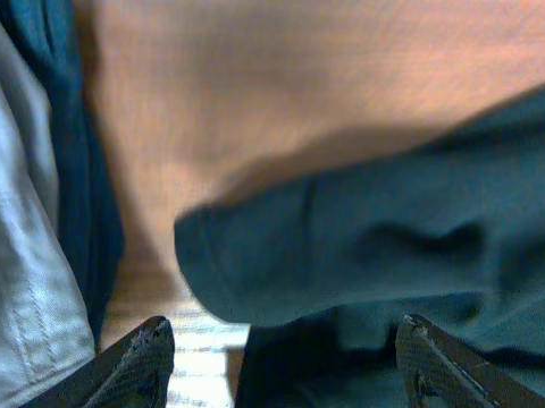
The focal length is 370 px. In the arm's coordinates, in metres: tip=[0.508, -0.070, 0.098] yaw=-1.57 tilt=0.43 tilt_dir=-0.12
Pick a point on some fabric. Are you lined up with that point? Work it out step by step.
Fabric: at (15, 290)
Where the gripper would land: (275, 267)
Offset right in the image ≈ -0.091 m
Offset up in the image ≈ 0.002 m
Image right, in the arm's axes = (cos(yaw), sin(yaw)) = (cos(-1.57), sin(-1.57)) = (0.001, -1.000)
Image up, in the arm's axes = (-sin(yaw), cos(yaw)) = (1.000, 0.001)
Move = offset right × image right + offset up × image up = -0.091 × (0.001, -1.000) + 0.002 × (1.000, 0.001) = (0.002, 0.091) m
Goal = tip + move = (0.508, -0.070) + (0.002, 0.091) = (0.510, 0.021) m
Length of the move = √(0.002² + 0.091²) = 0.091 m
Lined up (within 0.02 m)? 0.091 ≥ 0.02, so no
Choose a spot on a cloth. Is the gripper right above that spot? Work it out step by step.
Cloth: at (477, 232)
Where the gripper would land: (275, 267)
Offset right in the image ≈ 0.109 m
Offset up in the image ≈ 0.016 m
Image right, in the arm's axes = (cos(yaw), sin(yaw)) = (cos(-1.57), sin(-1.57)) = (0.001, -1.000)
Image up, in the arm's axes = (-sin(yaw), cos(yaw)) = (1.000, 0.001)
Move = offset right × image right + offset up × image up = 0.109 × (0.001, -1.000) + 0.016 × (1.000, 0.001) = (0.016, -0.109) m
Goal = tip + move = (0.508, -0.070) + (0.016, -0.109) = (0.524, -0.179) m
Length of the move = √(0.016² + (-0.109)²) = 0.110 m
Lined up (within 0.02 m)? 0.110 ≥ 0.02, so no
